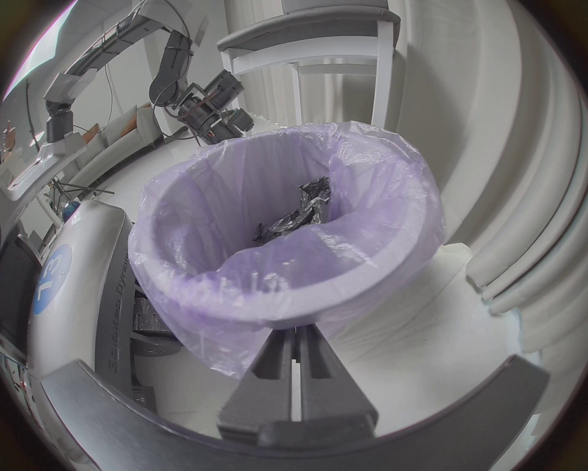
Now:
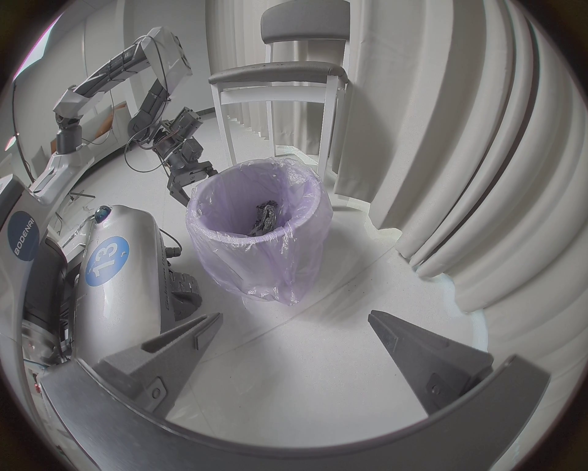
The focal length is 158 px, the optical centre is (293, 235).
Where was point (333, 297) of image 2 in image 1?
[385, 348]
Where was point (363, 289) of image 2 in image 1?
[425, 334]
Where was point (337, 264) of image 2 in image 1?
[391, 296]
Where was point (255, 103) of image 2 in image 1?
[281, 95]
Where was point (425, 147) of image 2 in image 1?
[514, 131]
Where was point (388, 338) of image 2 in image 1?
on the gripper
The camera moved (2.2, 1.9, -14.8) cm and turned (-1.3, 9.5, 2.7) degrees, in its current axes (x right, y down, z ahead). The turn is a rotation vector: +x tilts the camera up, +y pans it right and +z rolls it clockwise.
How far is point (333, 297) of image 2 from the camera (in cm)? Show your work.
Same point in image 1: (385, 348)
Lens distortion: too large to triangulate
Estimated depth: about 38.3 cm
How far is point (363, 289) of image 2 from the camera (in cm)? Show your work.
Same point in image 1: (425, 334)
Lens distortion: too large to triangulate
Estimated depth: about 39.4 cm
